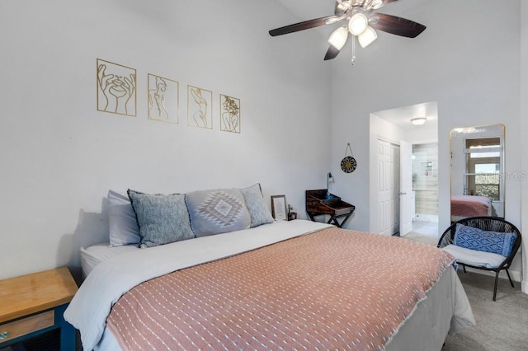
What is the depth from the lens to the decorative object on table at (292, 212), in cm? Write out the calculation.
Edge pixels: (289, 204), (289, 220)
Actual size across the line of sight ≈ 22.0 cm
Size in the image = 220 - 204 = 16 px
Focal length ≈ 260 px
Depth = focal length * actual size / size in the image = 260 * 22.0 / 16 = 357.5 cm
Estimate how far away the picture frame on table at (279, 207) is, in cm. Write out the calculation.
Edge pixels: (279, 195), (279, 220)
Actual size across the line of sight ≈ 32.9 cm
Size in the image = 220 - 195 = 25 px
Depth = focal length * actual size / size in the image = 260 * 32.9 / 25 = 342.2 cm
